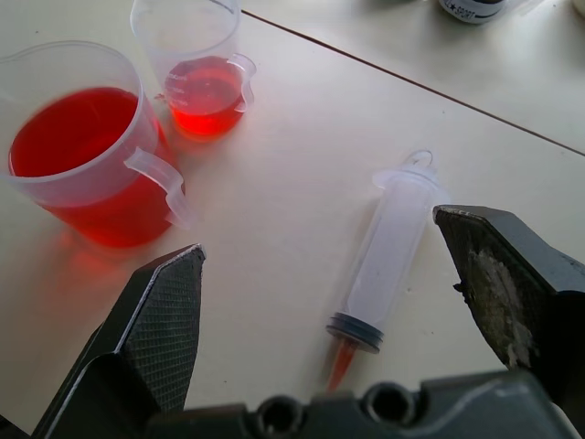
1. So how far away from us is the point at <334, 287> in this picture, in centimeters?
It's about 23.4 centimeters away.
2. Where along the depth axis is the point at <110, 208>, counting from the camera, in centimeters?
The camera is 20.4 centimeters from the point at <110, 208>.
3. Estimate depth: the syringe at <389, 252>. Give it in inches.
It's about 9.2 inches away.
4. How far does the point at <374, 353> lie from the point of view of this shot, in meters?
That's 0.210 meters.
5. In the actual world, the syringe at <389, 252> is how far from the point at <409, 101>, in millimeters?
Best guess: 146 millimeters.
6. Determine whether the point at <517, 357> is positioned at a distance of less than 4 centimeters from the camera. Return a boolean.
False
